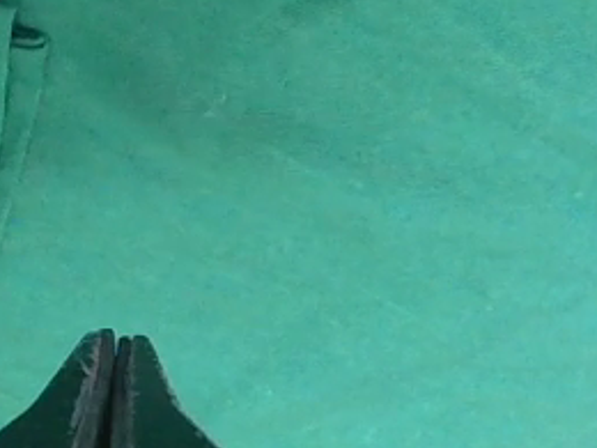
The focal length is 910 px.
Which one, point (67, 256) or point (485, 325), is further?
point (485, 325)

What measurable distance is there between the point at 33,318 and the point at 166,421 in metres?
0.122

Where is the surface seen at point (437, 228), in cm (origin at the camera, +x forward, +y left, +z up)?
(20.5, -3.0, -0.1)

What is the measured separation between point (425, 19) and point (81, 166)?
0.227ft

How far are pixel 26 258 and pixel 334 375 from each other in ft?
0.321

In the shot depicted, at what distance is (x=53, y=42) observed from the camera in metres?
0.149

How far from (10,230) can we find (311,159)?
65mm

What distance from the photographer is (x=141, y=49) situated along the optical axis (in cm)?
15.3

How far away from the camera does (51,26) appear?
146 millimetres

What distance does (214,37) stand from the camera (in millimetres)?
153

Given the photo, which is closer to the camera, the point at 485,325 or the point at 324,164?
the point at 324,164

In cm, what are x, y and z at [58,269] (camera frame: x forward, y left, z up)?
(19.9, 5.4, -1.0)

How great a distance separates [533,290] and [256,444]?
10.2 cm

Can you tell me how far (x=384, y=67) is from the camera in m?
0.165

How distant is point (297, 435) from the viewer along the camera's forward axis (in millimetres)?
282

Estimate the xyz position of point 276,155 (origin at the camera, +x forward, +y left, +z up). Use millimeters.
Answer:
(179, 5, 13)

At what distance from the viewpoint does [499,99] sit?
17.5 centimetres

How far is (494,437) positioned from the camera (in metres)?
0.299

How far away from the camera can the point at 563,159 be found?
0.192 metres

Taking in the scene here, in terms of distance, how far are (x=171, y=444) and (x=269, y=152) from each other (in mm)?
92
